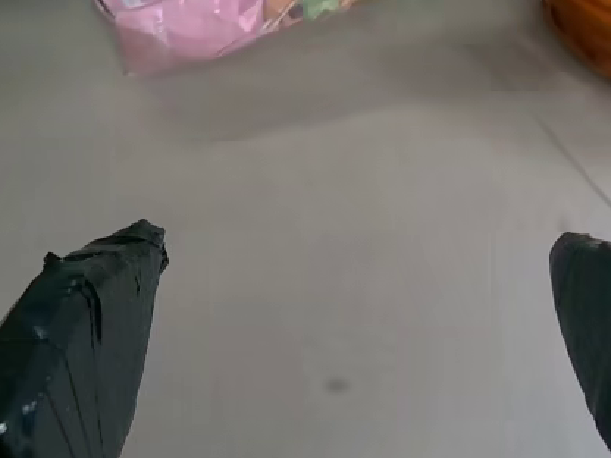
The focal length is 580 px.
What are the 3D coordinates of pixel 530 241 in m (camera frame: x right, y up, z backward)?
(0.116, -0.006, -0.301)

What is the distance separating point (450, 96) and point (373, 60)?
2.05 inches

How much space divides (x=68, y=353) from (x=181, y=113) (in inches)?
9.81

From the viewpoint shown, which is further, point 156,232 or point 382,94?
point 382,94

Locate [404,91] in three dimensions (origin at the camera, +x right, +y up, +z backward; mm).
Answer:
(60, 83, -350)

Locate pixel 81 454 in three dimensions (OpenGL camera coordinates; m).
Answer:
(-0.026, -0.027, -0.068)

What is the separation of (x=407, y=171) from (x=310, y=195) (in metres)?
0.059

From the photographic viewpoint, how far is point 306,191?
289 mm

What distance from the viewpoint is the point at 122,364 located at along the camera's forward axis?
8.4cm

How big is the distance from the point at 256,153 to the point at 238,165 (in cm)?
1.3

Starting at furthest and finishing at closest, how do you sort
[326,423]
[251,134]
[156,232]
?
[251,134] > [326,423] > [156,232]

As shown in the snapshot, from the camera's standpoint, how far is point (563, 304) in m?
0.100

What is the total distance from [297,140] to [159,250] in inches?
8.29

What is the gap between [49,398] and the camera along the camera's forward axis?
0.060m

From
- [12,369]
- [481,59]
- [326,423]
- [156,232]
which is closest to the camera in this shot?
[12,369]

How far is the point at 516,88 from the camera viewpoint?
1.228 feet

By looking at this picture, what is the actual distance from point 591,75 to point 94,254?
15.81 inches

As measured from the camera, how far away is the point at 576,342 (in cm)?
9.4

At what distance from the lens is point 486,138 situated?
342 millimetres

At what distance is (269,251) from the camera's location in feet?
0.873

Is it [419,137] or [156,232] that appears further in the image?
[419,137]

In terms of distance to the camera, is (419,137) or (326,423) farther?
(419,137)

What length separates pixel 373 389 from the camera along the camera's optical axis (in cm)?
24.3
